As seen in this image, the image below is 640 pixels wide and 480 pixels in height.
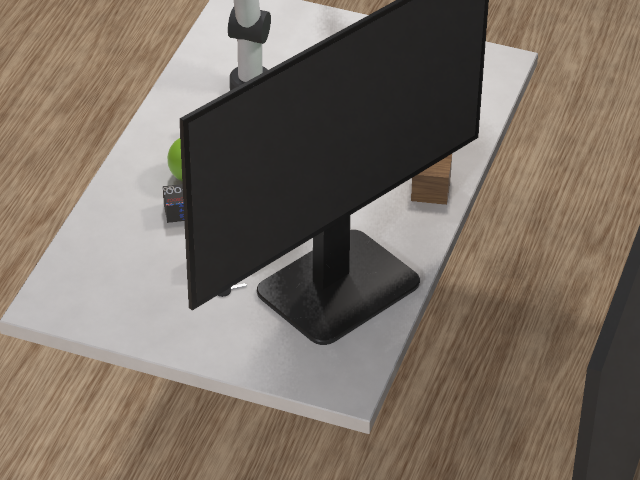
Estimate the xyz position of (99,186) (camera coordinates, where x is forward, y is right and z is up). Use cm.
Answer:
(353.6, -36.3, 8.8)

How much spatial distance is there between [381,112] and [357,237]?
1.039ft

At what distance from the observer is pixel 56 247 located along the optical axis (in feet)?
11.251

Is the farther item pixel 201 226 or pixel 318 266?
pixel 318 266

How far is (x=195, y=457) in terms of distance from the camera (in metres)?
3.924

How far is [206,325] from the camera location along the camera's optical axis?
3306 millimetres

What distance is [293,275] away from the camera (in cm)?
337.3

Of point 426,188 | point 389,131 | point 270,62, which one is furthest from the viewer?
point 270,62

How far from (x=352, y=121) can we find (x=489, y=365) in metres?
1.075

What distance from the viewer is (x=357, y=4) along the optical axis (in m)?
4.916

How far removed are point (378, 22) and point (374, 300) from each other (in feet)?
1.608

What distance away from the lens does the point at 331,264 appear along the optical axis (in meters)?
3.328

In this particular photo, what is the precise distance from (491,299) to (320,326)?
993 millimetres

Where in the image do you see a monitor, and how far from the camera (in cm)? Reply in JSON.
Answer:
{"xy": [328, 161], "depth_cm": 315.5}

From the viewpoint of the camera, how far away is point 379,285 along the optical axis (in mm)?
3358

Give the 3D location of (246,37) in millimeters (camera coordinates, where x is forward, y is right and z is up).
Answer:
(3605, -124, 340)

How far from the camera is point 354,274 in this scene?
11.073ft

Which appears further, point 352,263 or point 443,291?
point 443,291
